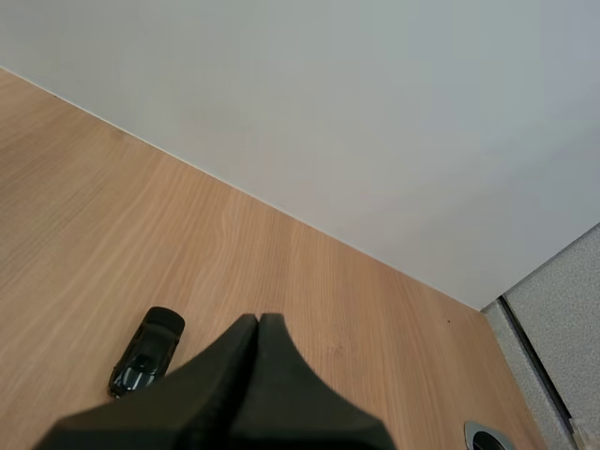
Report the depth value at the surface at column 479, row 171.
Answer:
15.8 in
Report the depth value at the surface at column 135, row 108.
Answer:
14.7 in
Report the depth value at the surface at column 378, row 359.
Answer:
13.8 in
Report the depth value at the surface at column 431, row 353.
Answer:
15.9 in
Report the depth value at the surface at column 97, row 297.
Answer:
9.6 in
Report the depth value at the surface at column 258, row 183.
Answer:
16.6 in
